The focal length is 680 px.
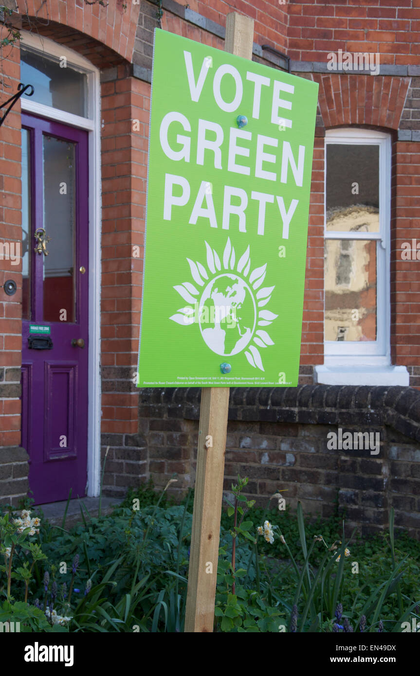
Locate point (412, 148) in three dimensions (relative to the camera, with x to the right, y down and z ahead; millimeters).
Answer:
(2039, -1909, 6867)

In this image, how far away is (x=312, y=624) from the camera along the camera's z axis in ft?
8.30

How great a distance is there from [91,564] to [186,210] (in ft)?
6.32

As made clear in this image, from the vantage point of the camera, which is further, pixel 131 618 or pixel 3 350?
pixel 3 350

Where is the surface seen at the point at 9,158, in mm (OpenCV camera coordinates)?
(-1287, -1154, 4387)

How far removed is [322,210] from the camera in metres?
6.86

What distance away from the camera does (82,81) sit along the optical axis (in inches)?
212

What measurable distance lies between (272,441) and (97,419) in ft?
4.55

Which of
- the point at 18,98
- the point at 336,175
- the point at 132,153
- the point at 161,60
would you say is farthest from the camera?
the point at 336,175

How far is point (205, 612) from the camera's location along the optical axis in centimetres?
224

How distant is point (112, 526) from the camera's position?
3.47 metres

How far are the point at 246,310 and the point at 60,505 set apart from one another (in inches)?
121

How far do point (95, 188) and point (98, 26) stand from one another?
1.17m

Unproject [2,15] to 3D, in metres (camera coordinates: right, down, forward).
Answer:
(-1.27, -1.98, 4.20)

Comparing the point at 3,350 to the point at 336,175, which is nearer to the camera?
the point at 3,350

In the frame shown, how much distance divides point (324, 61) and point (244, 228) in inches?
205

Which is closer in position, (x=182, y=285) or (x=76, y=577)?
(x=182, y=285)

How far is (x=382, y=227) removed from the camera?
7055mm

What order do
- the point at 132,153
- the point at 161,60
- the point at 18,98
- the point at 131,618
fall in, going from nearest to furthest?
the point at 161,60 → the point at 131,618 → the point at 18,98 → the point at 132,153

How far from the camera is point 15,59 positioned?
4406mm

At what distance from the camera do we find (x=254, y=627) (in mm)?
2484

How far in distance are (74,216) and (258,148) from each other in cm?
314

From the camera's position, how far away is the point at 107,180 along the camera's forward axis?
540 cm
